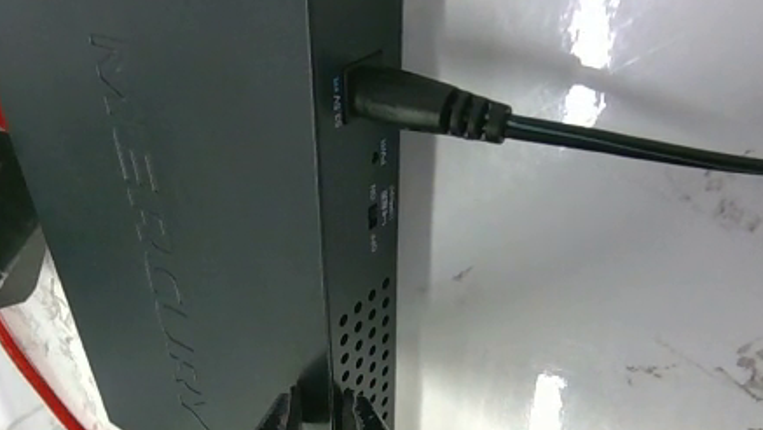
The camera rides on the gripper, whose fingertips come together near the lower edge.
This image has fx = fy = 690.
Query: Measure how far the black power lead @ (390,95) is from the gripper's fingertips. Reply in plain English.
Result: The gap from the gripper tips to the black power lead @ (390,95) is around 7.1 centimeters.
